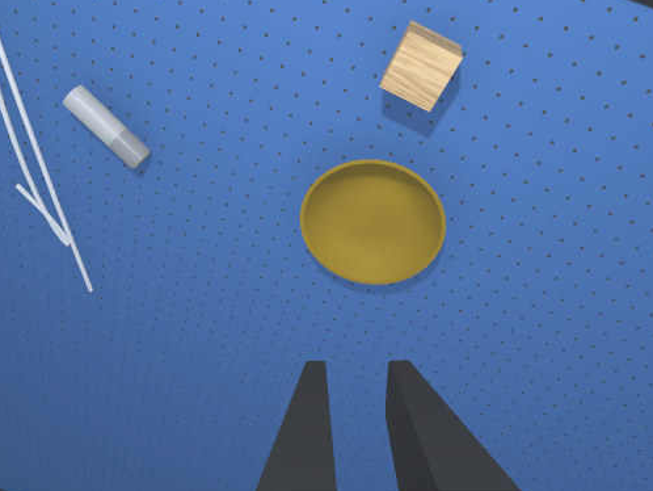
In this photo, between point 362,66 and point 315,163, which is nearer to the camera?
point 362,66

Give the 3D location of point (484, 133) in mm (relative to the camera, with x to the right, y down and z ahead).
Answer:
(106, -75, 338)

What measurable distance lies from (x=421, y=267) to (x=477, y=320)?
3.59 inches

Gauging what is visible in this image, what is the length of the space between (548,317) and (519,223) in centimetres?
9.4

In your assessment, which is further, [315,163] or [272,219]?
[272,219]

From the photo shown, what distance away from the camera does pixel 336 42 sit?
322 millimetres

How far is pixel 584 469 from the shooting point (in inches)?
19.88

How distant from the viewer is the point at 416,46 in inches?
11.16

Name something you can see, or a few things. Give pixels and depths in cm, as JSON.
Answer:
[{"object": "bowl", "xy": [373, 222], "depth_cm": 38.7}, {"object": "battery", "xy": [105, 126], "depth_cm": 36.5}, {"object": "block", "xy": [421, 66], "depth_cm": 28.9}]

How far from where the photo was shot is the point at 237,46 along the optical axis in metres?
0.334

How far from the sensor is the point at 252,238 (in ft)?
1.384

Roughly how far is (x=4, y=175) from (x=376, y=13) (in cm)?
36.3

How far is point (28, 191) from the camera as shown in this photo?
439mm

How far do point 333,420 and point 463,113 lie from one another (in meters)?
0.361

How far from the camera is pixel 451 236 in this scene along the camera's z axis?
0.386 m

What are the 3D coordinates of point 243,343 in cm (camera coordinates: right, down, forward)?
(-8.7, 10.2, 49.9)

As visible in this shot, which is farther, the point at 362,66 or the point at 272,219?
the point at 272,219

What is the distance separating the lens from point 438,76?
0.953ft
